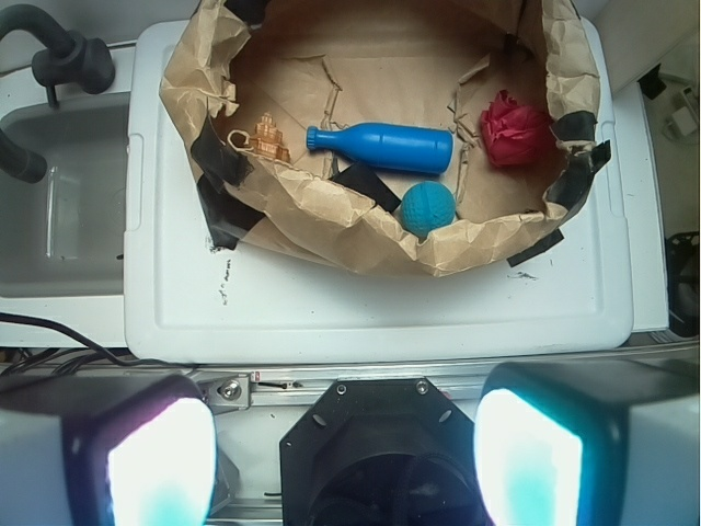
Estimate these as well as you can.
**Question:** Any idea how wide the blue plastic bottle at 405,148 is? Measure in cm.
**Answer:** About 3.3 cm across.

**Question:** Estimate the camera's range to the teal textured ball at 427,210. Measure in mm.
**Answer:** 263 mm or so.

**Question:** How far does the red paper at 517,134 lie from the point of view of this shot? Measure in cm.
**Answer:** It's about 24.8 cm away.

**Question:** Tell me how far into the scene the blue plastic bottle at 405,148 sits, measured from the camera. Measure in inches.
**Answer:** That's 10.7 in.

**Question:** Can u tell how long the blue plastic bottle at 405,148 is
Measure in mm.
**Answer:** Probably 110 mm.

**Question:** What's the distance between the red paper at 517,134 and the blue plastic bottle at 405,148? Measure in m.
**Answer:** Roughly 0.079 m.

